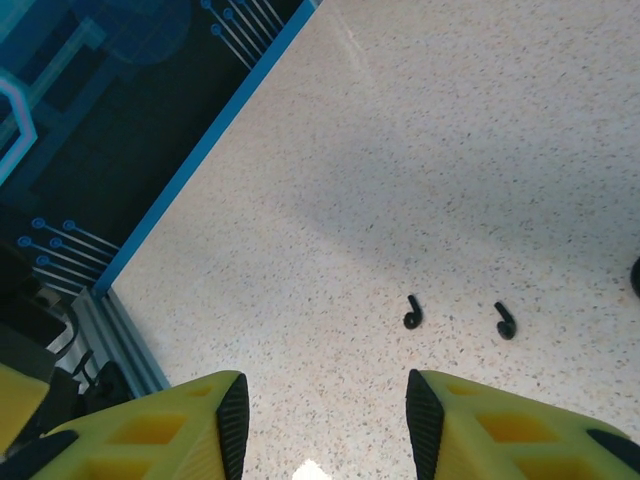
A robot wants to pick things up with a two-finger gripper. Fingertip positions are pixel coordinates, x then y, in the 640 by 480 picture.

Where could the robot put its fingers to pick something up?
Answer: [[485, 332], [529, 330]]

